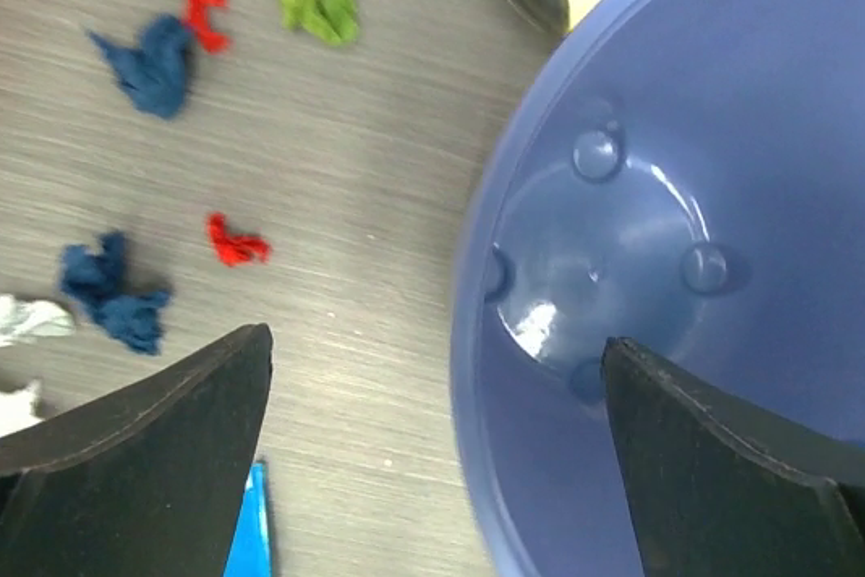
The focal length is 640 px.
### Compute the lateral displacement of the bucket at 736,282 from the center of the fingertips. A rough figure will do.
Right 20 centimeters

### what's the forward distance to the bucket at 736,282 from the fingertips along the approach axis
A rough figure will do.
Approximately 19 centimeters

